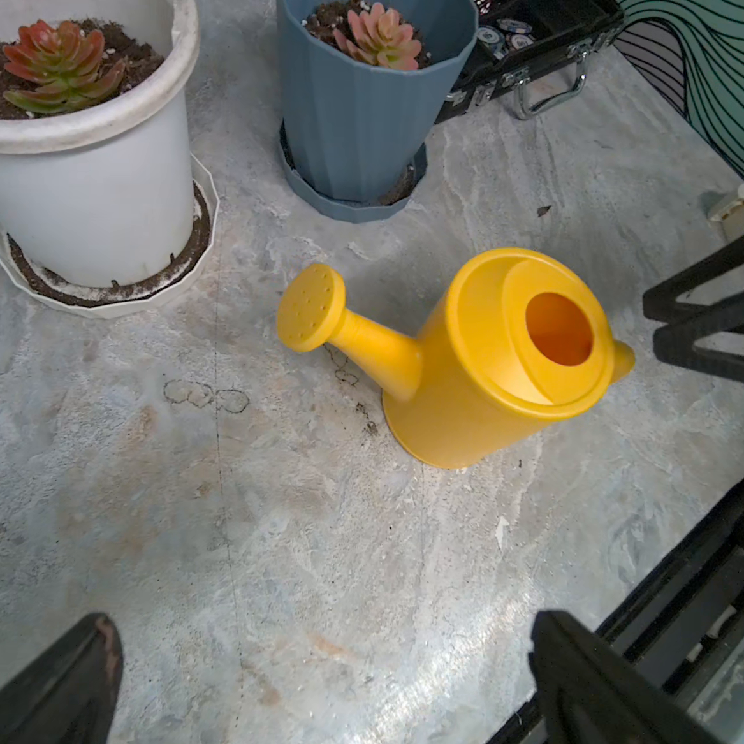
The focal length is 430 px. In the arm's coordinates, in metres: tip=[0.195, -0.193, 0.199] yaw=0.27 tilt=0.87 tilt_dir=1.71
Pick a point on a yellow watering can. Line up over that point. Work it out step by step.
Yellow watering can: pixel (514, 357)
Going straight down, the gripper lands at: (280, 597)
Offset right in the picture ≈ 0.102 m
Offset up in the picture ≈ 0.102 m
Picture right, in the arm's axes = (cos(yaw), sin(yaw)) = (cos(0.27), sin(0.27)) = (0.964, 0.267)
Picture up, in the arm's axes = (-sin(yaw), cos(yaw)) = (-0.267, 0.964)
Move = offset right · picture right + offset up · picture up = 0.102 · (0.964, 0.267) + 0.102 · (-0.267, 0.964) = (0.071, 0.126) m
New position = tip + move = (0.195, -0.193) + (0.071, 0.126) = (0.266, -0.067) m
Length of the move = √(0.071² + 0.126²) = 0.145 m
Lined up before the move (within 0.02 m)? 0.145 ≥ 0.02, so no
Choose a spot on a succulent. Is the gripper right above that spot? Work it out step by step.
Succulent: pixel (55, 57)
Going straight down, the gripper lands at: (280, 597)
Offset right in the picture ≈ -0.140 m
Offset up in the picture ≈ 0.260 m
Picture right, in the arm's axes = (cos(yaw), sin(yaw)) = (cos(0.27), sin(0.27)) = (0.964, 0.267)
Picture up, in the arm's axes = (-sin(yaw), cos(yaw)) = (-0.267, 0.964)
Move = offset right · picture right + offset up · picture up = -0.140 · (0.964, 0.267) + 0.260 · (-0.267, 0.964) = (-0.204, 0.213) m
New position = tip + move = (0.195, -0.193) + (-0.204, 0.213) = (-0.009, 0.020) m
Length of the move = √((-0.204)² + 0.213²) = 0.295 m
Lined up (within 0.02 m)? 0.295 ≥ 0.02, so no
